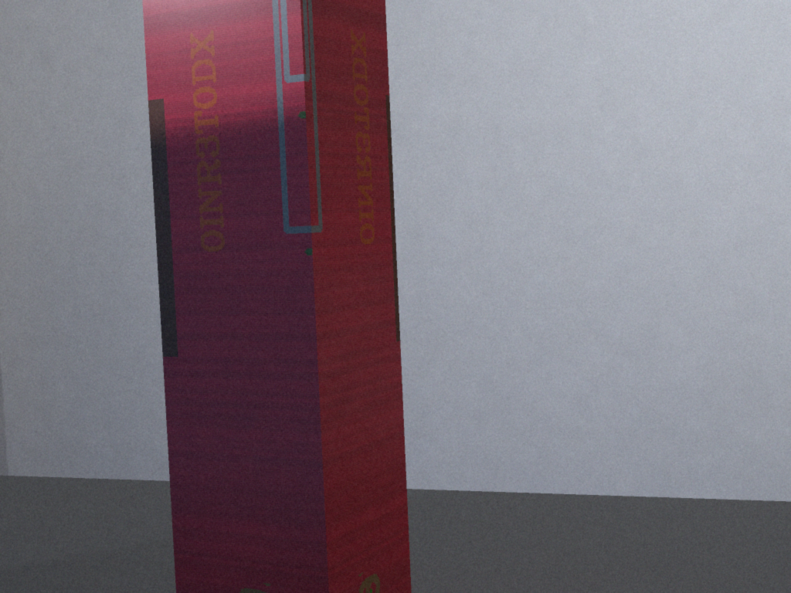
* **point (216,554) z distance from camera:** 0.282 meters.
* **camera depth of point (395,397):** 0.296 meters.
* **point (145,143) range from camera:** 3.033 meters.
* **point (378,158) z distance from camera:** 0.289 meters.
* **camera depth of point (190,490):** 0.284 meters.
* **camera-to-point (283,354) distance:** 0.268 meters.
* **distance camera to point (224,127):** 0.271 meters.
